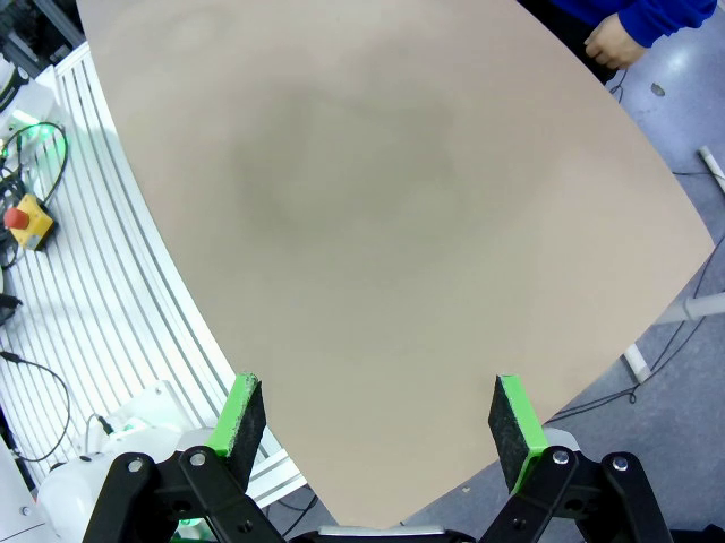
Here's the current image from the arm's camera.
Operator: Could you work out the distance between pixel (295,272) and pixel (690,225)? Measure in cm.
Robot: 51.7
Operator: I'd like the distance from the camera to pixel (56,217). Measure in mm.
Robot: 624
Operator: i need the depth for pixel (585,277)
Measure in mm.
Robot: 419
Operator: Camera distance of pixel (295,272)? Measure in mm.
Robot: 433
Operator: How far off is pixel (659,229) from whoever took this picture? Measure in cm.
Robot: 42.4
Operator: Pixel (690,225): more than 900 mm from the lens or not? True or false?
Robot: false
